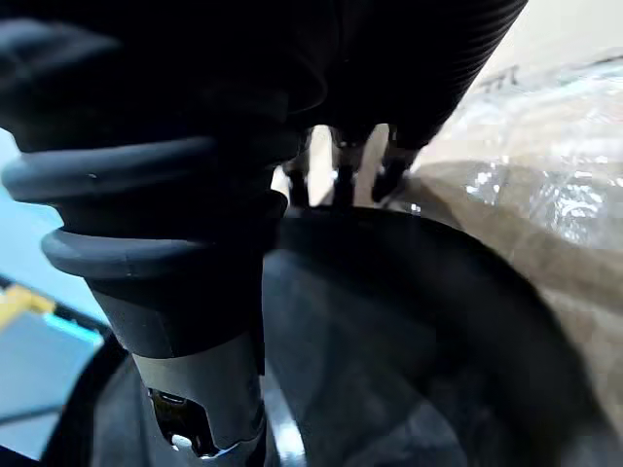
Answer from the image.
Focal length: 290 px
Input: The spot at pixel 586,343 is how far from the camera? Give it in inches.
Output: 4.4
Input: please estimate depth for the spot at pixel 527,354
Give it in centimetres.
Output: 11.8
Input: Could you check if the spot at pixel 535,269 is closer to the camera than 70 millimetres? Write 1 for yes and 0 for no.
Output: 0
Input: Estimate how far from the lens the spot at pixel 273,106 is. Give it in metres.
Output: 0.055
